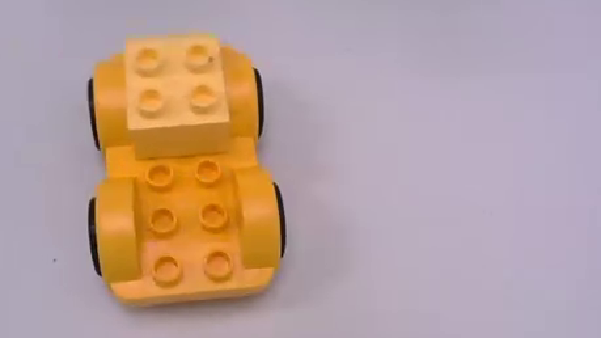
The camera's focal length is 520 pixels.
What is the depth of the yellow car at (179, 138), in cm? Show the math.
Physical span: about 8.7 cm
Edge pixels: (171, 35), (193, 300)
Span in pixels = sqrt((193 - 171)^2 + (300 - 35)^2) = 266 px
Depth = focal length * physical span / span in pixels = 520 * 8.7 / 266 = 17.0 cm
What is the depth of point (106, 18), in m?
0.225
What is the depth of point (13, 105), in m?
0.204
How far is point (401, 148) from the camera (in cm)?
20.6
